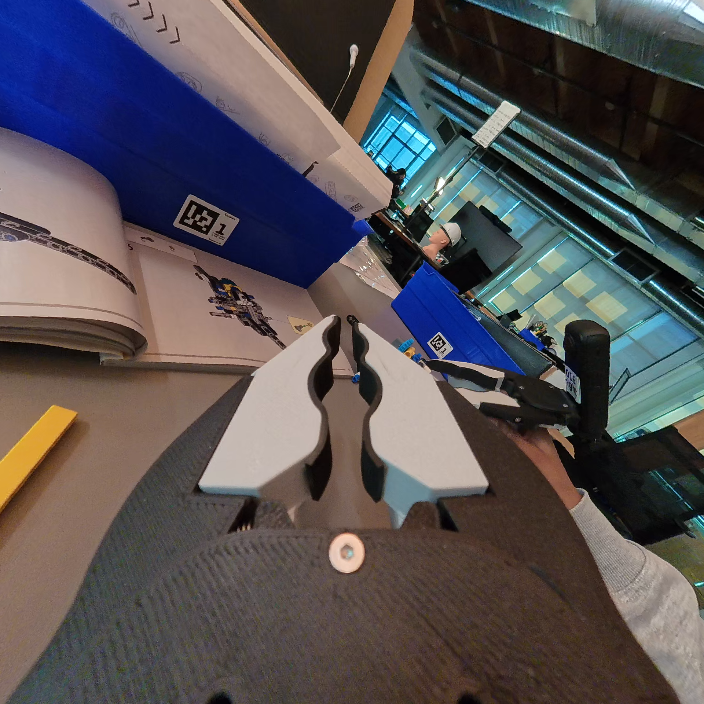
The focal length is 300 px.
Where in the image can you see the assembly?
(409,348)

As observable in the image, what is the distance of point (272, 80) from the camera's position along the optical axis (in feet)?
0.57

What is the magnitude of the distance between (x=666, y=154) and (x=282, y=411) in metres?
5.36

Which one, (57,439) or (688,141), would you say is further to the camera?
(688,141)

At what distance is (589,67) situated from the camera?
3.27 metres

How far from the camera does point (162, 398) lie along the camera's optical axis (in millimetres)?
149

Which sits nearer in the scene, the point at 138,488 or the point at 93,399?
the point at 138,488

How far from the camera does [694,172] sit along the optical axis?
3241 millimetres

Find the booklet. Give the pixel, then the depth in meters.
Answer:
(213,304), 0.215 meters

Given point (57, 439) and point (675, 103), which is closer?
point (57, 439)

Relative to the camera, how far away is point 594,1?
204.1 cm

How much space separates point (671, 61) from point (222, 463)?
11.353 feet

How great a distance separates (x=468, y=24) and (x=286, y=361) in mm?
6415

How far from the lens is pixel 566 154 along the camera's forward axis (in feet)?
13.97

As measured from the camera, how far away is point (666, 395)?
487.1cm

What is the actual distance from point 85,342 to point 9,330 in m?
0.02

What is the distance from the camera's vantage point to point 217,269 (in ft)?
0.82

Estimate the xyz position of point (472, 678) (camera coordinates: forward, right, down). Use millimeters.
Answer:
(38, 16, 42)

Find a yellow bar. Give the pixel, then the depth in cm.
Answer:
(34, 446), 10.0 cm

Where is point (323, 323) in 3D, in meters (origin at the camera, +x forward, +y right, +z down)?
(0.126, -0.012, -0.012)
